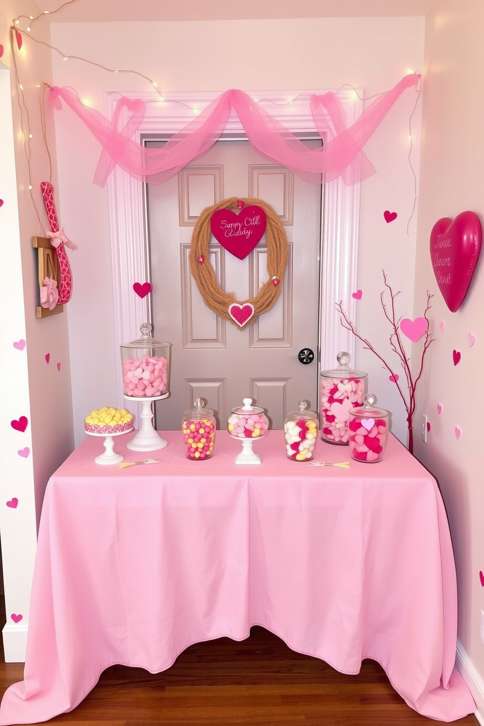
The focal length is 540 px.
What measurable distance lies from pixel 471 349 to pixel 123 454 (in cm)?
136

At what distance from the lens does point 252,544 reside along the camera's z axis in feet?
6.36

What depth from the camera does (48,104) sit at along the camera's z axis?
229 cm

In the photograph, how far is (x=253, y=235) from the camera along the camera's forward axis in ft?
8.26

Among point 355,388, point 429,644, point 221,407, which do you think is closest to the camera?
point 429,644

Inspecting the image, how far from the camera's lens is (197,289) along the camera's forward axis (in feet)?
8.52

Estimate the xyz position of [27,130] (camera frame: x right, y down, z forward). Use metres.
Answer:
(-0.81, -0.88, 2.04)

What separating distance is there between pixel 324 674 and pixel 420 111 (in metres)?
2.36

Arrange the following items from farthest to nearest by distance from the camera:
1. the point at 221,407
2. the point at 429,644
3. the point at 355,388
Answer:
the point at 221,407 > the point at 355,388 > the point at 429,644

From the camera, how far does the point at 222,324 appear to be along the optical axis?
2631mm

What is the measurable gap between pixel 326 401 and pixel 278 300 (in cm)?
63

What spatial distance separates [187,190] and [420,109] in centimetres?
111

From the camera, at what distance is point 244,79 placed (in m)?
2.36

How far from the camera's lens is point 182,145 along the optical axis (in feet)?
7.44

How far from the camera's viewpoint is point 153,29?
2340 millimetres

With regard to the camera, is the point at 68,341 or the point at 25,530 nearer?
the point at 25,530

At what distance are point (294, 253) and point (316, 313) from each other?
1.01ft

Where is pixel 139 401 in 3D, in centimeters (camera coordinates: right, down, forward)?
(-45, 17, 234)

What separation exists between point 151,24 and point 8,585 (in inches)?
95.5

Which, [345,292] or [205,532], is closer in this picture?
[205,532]

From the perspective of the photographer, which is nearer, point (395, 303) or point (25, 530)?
point (25, 530)

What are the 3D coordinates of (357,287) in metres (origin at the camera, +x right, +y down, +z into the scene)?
(0.54, -0.35, 2.50)

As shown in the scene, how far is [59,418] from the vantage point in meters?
2.38
